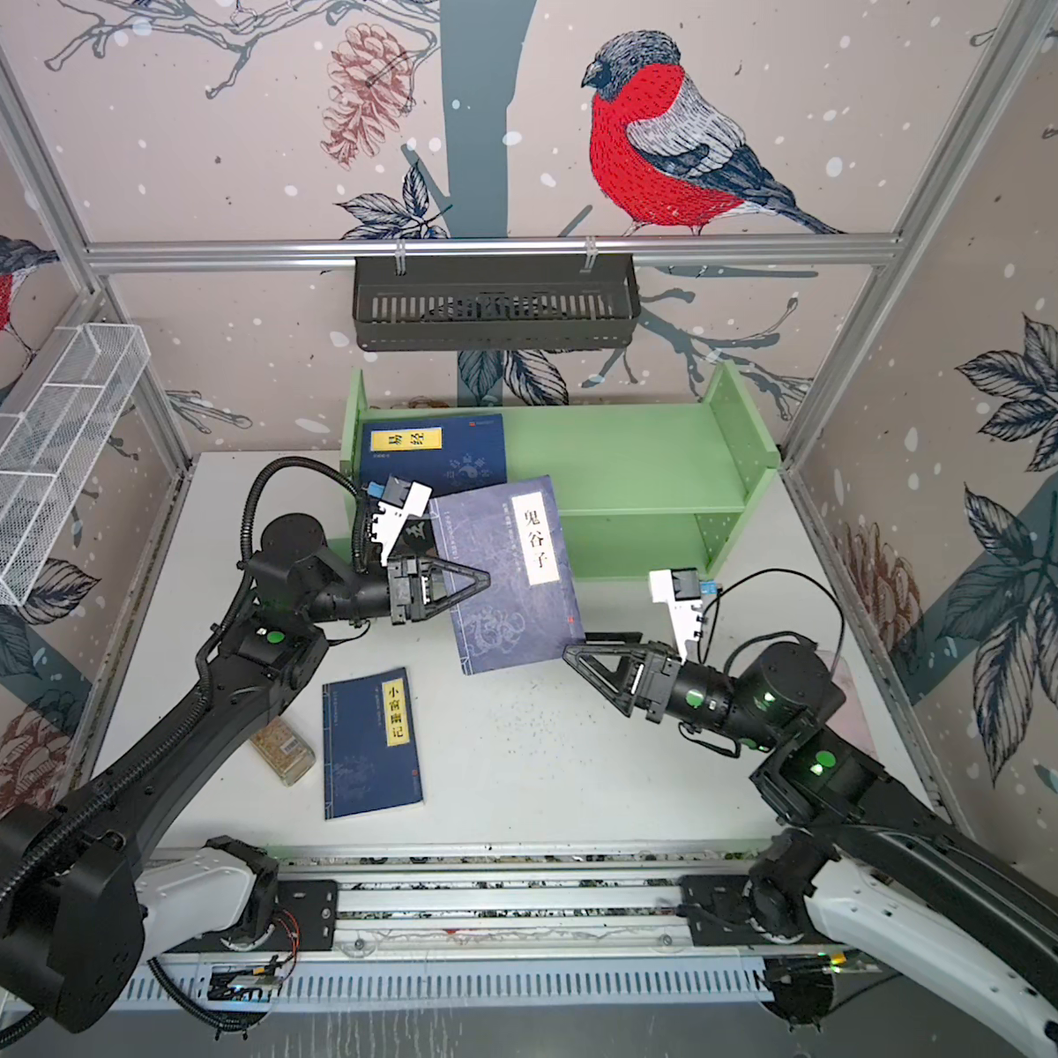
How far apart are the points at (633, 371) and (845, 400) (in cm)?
37.2
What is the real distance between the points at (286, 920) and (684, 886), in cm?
46.7
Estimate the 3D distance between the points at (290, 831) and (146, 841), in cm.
42.7
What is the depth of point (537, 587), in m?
0.65
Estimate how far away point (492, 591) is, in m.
0.65
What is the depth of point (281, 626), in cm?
60.3
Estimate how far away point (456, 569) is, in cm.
65.3
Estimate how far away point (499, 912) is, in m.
0.76
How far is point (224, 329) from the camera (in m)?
1.06
